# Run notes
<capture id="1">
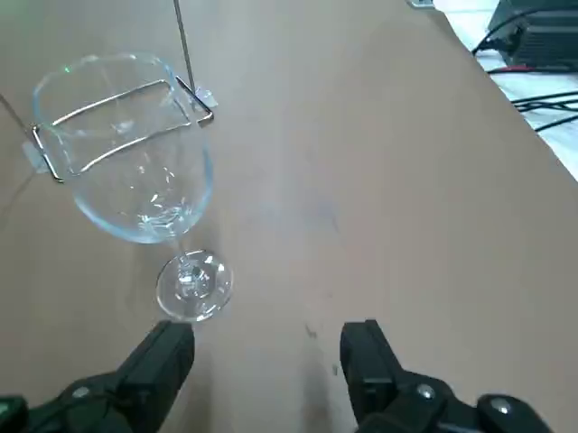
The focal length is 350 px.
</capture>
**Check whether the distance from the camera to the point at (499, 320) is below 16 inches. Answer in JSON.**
{"estimate": true}

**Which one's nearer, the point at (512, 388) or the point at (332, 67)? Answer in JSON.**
{"estimate": "point at (512, 388)"}

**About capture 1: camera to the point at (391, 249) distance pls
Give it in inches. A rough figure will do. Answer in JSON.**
{"estimate_in": 13}

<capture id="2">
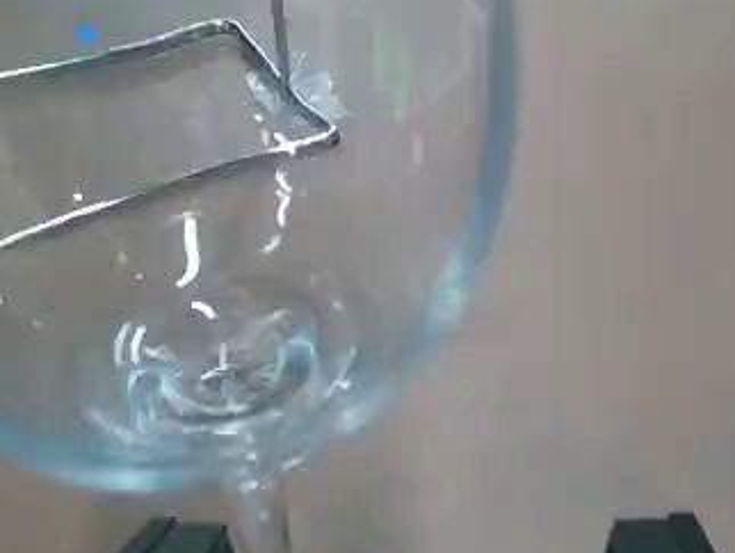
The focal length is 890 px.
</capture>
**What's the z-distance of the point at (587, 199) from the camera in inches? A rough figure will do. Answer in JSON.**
{"estimate_in": 13}

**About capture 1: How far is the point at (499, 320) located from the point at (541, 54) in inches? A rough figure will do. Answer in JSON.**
{"estimate_in": 19}

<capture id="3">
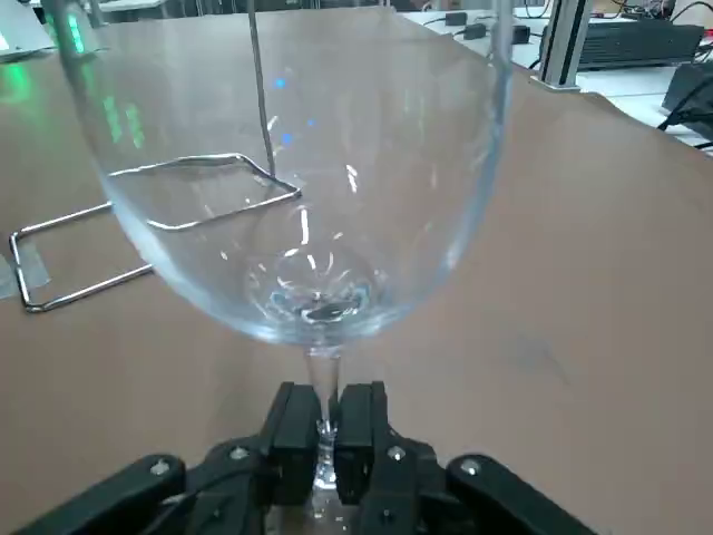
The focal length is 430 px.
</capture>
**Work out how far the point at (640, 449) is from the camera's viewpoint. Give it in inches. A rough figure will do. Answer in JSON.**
{"estimate_in": 7}

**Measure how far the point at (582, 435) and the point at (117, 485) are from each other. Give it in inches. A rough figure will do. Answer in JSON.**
{"estimate_in": 7}

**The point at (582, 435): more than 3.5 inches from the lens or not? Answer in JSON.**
{"estimate": true}

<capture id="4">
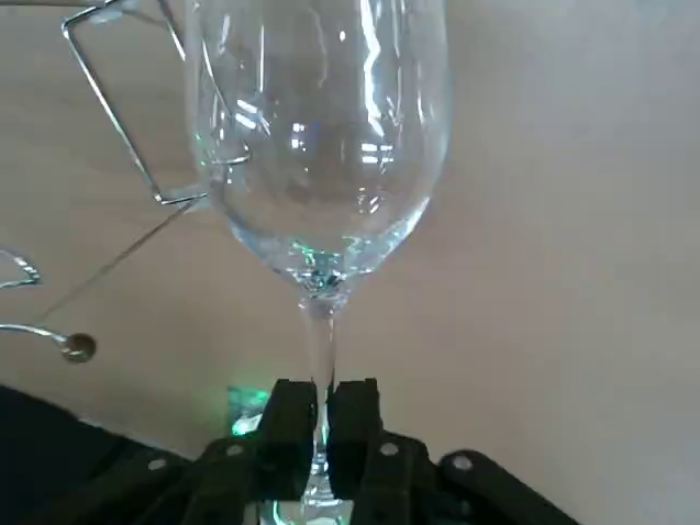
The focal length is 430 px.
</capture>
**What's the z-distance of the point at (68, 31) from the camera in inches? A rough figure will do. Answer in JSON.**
{"estimate_in": 17}

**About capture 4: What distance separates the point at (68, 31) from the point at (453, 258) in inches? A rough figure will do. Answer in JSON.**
{"estimate_in": 18}

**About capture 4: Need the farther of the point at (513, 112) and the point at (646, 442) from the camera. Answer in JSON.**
{"estimate": "point at (646, 442)"}

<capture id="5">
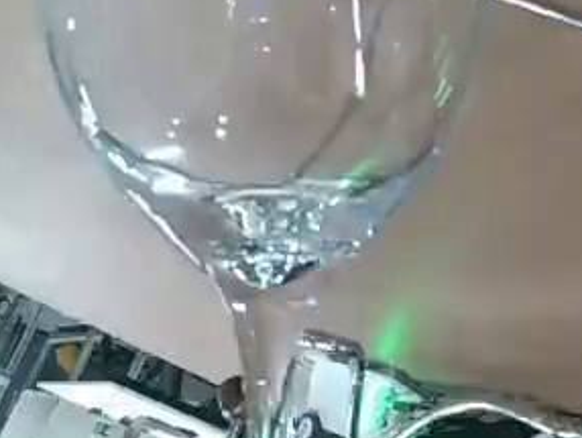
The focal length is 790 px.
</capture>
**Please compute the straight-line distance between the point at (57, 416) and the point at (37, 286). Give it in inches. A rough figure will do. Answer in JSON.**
{"estimate_in": 122}

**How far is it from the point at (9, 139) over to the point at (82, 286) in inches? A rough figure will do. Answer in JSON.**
{"estimate_in": 22}

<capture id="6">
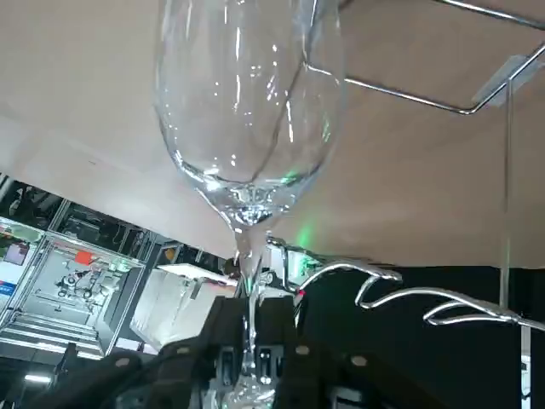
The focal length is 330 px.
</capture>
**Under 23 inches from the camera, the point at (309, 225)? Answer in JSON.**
{"estimate": false}

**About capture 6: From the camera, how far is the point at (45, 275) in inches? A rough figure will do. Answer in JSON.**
{"estimate_in": 186}

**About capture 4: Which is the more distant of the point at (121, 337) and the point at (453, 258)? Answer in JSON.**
{"estimate": "point at (121, 337)"}

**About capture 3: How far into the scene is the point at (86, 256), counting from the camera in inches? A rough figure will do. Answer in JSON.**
{"estimate_in": 12}

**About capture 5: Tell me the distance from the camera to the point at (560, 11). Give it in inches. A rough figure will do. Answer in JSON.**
{"estimate_in": 16}

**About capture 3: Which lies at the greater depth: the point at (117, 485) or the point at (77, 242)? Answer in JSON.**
{"estimate": "point at (77, 242)"}

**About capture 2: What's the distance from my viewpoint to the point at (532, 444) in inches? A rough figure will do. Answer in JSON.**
{"estimate_in": 9}

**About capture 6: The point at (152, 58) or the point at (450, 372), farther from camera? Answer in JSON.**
{"estimate": "point at (450, 372)"}

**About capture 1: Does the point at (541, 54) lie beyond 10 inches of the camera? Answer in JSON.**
{"estimate": true}

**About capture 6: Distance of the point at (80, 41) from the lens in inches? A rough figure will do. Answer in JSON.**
{"estimate_in": 18}

